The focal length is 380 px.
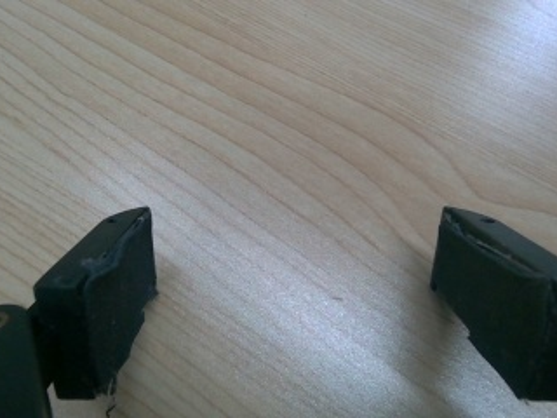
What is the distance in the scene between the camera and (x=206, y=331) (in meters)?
0.097

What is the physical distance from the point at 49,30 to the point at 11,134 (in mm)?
55

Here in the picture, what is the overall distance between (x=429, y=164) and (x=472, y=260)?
0.180ft

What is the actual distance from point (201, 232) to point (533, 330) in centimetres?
8.1

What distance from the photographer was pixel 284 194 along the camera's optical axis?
0.386 feet

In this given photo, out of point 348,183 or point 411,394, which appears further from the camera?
point 348,183

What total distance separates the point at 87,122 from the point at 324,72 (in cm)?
8.8

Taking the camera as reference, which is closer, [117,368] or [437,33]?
[117,368]

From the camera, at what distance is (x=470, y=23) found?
161 millimetres

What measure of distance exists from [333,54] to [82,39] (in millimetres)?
101

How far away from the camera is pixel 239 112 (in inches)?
5.24

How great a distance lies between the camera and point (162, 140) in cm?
12.6

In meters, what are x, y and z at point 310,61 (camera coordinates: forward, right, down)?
(0.146, 0.012, -0.057)

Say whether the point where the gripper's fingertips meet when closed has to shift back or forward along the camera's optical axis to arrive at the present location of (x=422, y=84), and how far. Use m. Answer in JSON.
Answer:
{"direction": "forward", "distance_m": 0.030}

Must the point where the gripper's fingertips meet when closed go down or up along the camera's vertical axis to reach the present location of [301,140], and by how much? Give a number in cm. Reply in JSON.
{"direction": "up", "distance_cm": 3.2}

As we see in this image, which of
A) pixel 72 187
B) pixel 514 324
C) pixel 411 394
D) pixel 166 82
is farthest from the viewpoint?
pixel 166 82

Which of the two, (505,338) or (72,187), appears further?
(72,187)

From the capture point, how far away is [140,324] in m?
0.089

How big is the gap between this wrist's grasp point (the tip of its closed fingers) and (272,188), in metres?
0.017

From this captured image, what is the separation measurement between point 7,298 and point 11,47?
106mm

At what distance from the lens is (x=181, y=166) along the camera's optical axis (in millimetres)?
121

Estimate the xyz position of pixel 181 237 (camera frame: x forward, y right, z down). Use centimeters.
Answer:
(10.9, -2.8, 0.8)

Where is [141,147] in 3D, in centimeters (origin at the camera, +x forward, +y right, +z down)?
(12.4, -4.6, -2.1)

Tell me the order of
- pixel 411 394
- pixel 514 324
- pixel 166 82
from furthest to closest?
1. pixel 166 82
2. pixel 411 394
3. pixel 514 324

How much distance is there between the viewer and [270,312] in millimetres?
100

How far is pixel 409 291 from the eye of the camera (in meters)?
0.104

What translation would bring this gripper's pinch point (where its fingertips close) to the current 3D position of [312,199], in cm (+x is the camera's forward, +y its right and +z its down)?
(0.4, 0.6, -1.1)
